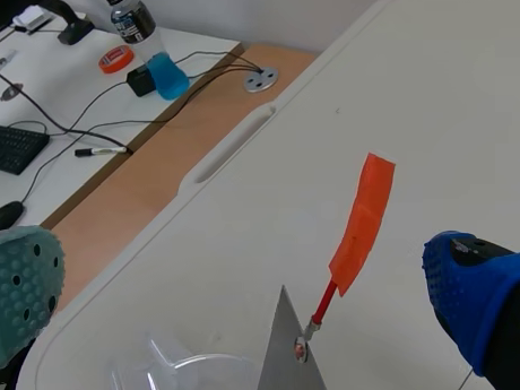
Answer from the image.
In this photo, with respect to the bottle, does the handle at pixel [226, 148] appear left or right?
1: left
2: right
2

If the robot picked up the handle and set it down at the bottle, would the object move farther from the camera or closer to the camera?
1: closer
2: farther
2

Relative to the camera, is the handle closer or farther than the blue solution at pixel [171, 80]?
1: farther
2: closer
2

